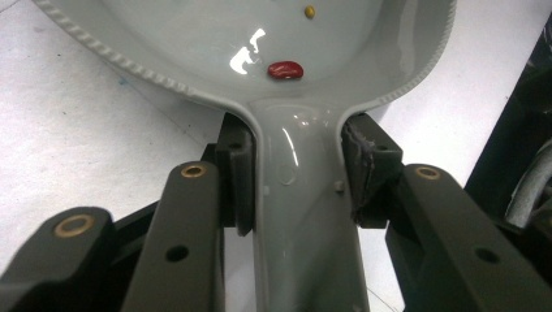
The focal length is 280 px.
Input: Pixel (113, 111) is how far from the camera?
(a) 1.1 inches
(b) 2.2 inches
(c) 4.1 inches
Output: c
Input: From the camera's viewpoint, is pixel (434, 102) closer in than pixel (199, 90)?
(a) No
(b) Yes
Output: a
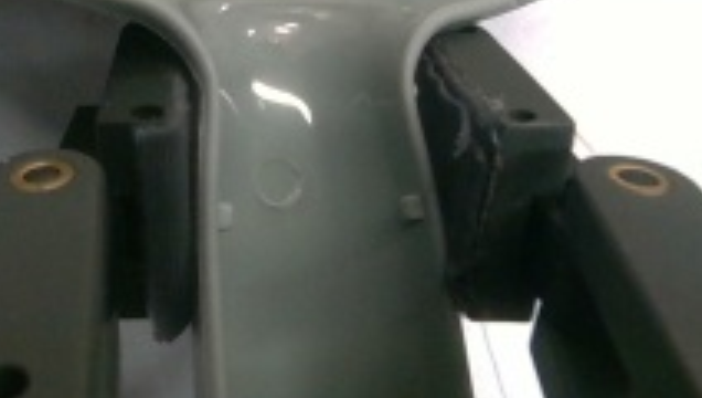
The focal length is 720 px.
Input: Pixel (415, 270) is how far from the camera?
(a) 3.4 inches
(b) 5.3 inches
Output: a
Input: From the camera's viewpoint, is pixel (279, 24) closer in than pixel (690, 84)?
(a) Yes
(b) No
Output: a
